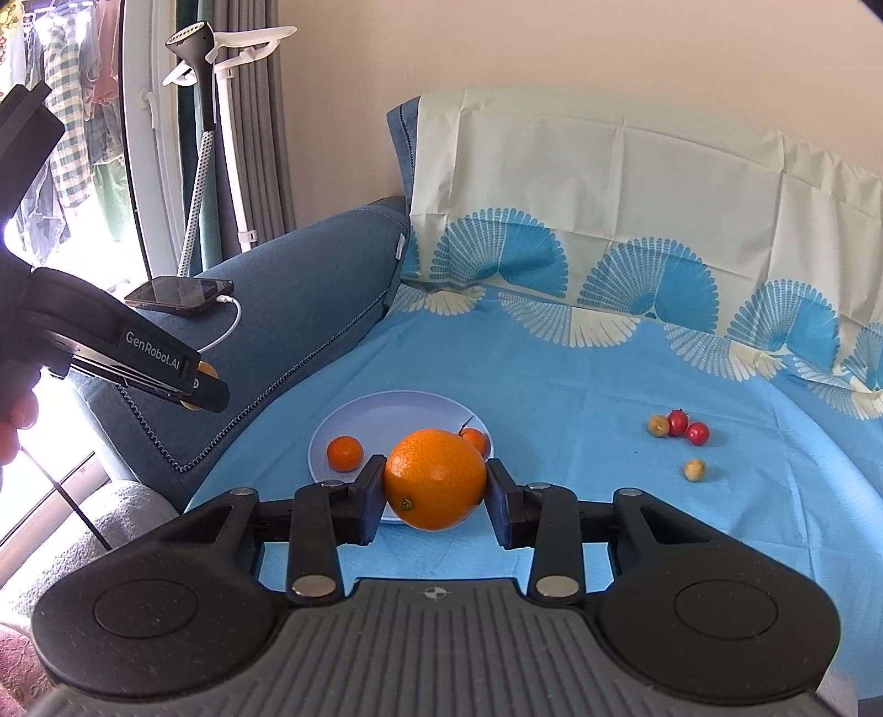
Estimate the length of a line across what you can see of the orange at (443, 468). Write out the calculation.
True size ≈ 3.2 cm
Opposite edges: (397, 515), (469, 443)
Size in the image = √((469 − 397)² + (515 − 443)²) = 102 px
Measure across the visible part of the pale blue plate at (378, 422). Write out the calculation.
True size ≈ 19.6 cm
Opposite edges: (308, 447), (478, 417)
Size in the image = √((478 − 308)² + (447 − 417)²) = 173 px
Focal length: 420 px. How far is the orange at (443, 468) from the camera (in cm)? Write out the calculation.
Distance = focal length × true size / size in the image = 420 × 3.2 / 102 = 13.2 cm
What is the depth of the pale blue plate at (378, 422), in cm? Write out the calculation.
Distance = focal length × true size / size in the image = 420 × 19.6 / 173 = 47.6 cm
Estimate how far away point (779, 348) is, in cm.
59.1
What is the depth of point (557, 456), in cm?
45.8
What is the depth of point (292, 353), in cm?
53.8
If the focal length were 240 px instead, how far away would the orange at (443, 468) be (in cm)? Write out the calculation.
Distance = focal length × true size / size in the image = 240 × 3.2 / 102 = 7.5 cm
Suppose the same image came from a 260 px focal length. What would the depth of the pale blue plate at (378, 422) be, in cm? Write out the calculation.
Distance = focal length × true size / size in the image = 260 × 19.6 / 173 = 29.5 cm
